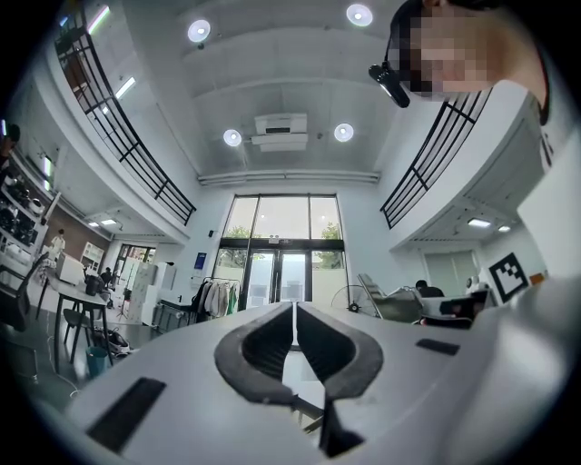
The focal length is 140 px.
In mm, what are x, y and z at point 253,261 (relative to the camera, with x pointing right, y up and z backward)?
(-1011, -729, -3439)

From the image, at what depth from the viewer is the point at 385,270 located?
2.952 meters

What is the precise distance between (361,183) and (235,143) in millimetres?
4067

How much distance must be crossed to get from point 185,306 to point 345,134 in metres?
5.697

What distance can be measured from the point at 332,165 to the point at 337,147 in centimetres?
65.0

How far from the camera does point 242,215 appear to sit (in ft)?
13.427

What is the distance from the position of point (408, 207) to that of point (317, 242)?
2469mm

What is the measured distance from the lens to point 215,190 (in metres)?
4.318

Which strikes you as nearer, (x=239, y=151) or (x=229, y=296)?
(x=229, y=296)

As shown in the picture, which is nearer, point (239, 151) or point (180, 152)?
point (180, 152)

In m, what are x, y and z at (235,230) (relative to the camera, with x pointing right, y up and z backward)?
(-1.683, 0.085, -3.854)

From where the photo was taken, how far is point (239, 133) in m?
3.056

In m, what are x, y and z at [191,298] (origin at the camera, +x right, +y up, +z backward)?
(-2.470, -1.590, -2.693)

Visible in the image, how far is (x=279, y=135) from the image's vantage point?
129.91 inches

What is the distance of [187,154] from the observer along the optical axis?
322.5 centimetres

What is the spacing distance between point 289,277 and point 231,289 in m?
1.354

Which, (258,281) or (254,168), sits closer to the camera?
(258,281)

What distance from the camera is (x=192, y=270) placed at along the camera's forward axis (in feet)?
9.940

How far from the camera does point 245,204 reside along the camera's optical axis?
4.290 m

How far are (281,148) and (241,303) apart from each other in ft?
14.165

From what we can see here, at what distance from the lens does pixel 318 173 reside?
3.913 m
